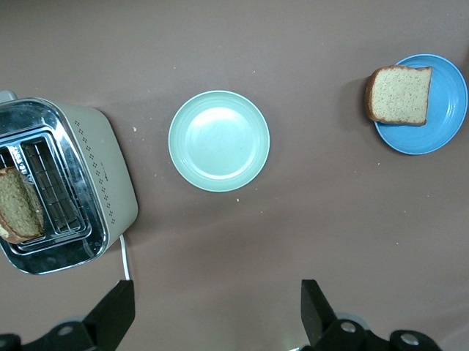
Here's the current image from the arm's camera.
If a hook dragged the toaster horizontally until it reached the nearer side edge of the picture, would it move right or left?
left

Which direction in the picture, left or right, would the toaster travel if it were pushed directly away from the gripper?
left

